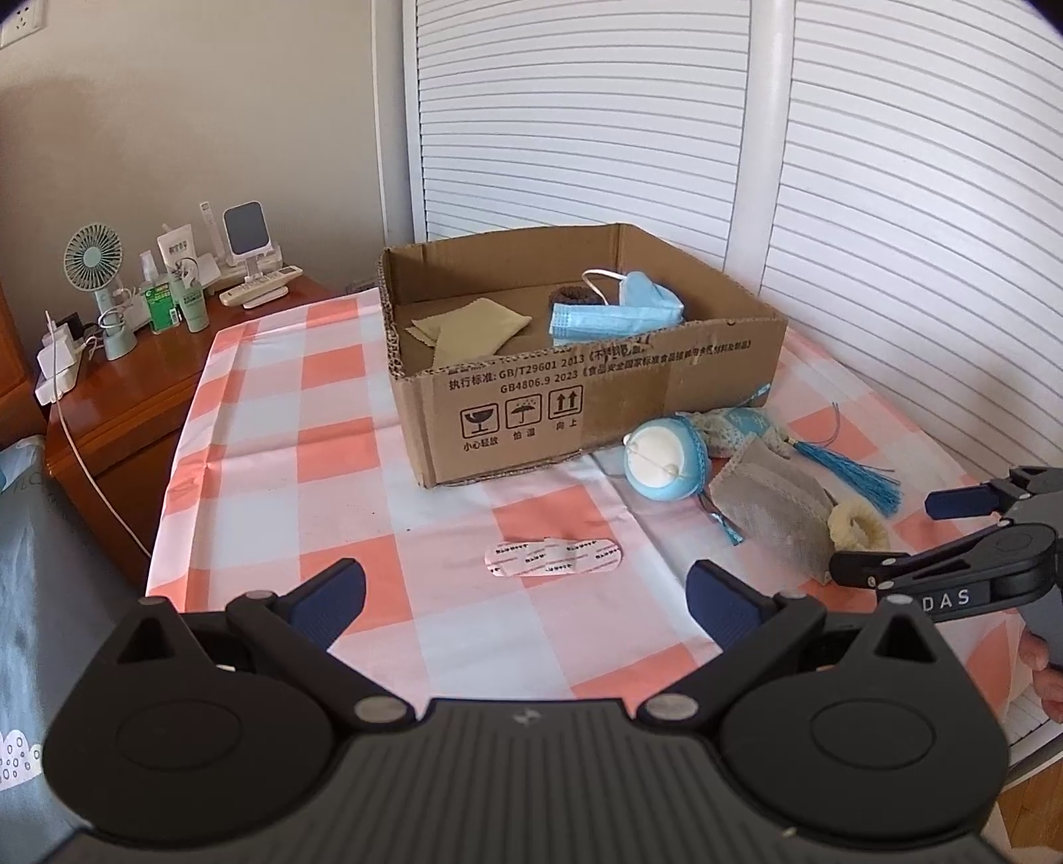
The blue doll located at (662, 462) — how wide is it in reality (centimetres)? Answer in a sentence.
The physical width of the blue doll located at (662, 462) comes out to 4.5 cm.
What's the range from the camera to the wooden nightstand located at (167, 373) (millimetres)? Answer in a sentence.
From where the picture was taken, the wooden nightstand located at (167, 373) is about 504 mm away.
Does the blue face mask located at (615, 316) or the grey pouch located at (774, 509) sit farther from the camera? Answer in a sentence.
From the camera's viewpoint, the farther of the blue face mask located at (615, 316) and the grey pouch located at (774, 509) is the blue face mask.
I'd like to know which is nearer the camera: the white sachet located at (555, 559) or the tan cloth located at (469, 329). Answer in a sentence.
Out of the white sachet located at (555, 559) and the tan cloth located at (469, 329), closest to the camera is the white sachet.
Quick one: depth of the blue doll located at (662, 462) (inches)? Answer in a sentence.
The camera is separated from the blue doll located at (662, 462) by 9.7 in.
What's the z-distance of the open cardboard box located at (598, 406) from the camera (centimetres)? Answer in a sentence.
The camera sees the open cardboard box located at (598, 406) at a depth of 27.9 cm.
